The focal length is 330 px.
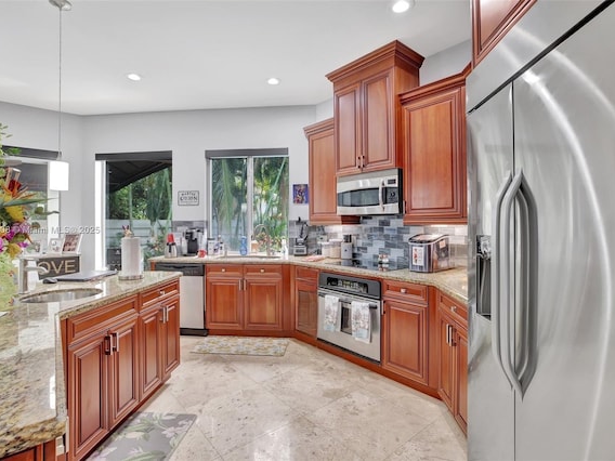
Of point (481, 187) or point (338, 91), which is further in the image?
point (338, 91)

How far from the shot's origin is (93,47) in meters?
2.91

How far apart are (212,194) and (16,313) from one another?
10.7 ft

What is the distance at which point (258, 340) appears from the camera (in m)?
3.76

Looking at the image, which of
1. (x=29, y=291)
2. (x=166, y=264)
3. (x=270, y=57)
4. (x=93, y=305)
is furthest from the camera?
(x=166, y=264)

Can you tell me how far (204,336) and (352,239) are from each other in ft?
6.82

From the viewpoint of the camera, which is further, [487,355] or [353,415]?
[353,415]

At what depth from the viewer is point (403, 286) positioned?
8.69 feet

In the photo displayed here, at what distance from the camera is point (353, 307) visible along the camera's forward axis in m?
2.95

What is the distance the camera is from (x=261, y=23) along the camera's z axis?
2.60 m

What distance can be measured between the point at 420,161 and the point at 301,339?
2.25 meters

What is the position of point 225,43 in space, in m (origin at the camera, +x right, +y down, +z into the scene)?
(-0.71, -1.62, 2.88)

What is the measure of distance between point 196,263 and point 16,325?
8.34 ft

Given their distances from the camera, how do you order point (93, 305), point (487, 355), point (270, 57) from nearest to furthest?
point (487, 355) → point (93, 305) → point (270, 57)

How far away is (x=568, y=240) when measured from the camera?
0.79 meters

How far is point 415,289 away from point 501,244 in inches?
65.9

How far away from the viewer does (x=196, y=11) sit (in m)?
2.44

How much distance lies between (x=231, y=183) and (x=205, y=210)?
517mm

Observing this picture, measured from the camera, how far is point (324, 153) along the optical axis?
379 centimetres

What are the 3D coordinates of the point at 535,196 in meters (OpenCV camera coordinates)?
(0.62, -0.09, 0.91)

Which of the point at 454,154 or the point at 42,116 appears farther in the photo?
the point at 42,116

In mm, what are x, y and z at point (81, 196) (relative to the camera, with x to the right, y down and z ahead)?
(-3208, -484, 4727)

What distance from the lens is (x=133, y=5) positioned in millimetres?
2377
